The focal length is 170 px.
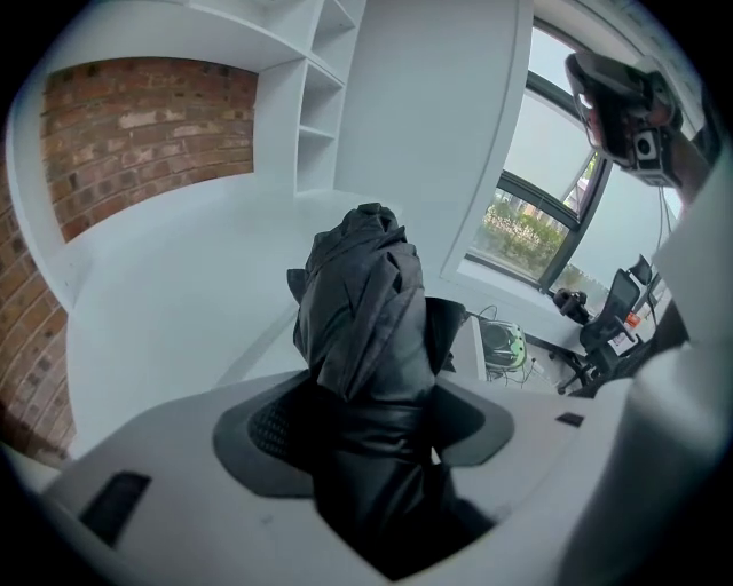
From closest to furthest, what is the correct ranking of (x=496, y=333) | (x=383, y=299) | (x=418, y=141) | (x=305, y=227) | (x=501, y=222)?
1. (x=383, y=299)
2. (x=305, y=227)
3. (x=418, y=141)
4. (x=496, y=333)
5. (x=501, y=222)

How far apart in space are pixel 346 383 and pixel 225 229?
1.400ft

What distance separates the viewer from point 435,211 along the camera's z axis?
96.1 cm

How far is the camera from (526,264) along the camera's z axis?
4.150ft

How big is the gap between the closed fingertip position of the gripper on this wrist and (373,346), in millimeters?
40

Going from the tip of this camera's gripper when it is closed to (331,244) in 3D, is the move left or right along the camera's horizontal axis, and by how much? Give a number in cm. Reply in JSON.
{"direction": "left", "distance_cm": 3.1}

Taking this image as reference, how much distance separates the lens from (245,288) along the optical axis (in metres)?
0.198

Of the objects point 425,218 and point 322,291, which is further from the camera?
point 425,218

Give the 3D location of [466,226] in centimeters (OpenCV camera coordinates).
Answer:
(61.6, -39.7, 95.3)

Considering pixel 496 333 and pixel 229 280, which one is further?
pixel 496 333

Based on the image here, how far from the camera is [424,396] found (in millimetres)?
81

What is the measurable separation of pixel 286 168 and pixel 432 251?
3.138ft

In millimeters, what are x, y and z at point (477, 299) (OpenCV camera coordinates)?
(838, 75, 1193)

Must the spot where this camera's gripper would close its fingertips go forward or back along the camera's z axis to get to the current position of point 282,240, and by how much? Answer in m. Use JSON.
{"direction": "forward", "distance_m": 0.200}

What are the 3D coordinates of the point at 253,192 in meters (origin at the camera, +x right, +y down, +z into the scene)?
(-0.454, -0.387, 0.561)

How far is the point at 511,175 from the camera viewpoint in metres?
0.836

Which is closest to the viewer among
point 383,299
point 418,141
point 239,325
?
point 383,299

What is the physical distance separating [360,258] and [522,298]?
1555 millimetres

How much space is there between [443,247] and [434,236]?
0.102m

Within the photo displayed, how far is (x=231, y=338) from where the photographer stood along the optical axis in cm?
14.9

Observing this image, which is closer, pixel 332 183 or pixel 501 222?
pixel 332 183

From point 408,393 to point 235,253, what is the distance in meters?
0.323

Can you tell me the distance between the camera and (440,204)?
36.62 inches

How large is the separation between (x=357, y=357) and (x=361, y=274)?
0.141ft

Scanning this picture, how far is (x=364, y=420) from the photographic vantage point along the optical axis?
0.074 m

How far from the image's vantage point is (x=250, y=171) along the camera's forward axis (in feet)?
1.958

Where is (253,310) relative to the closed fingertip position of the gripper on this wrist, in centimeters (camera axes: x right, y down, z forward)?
(-14.1, -2.9, 6.9)
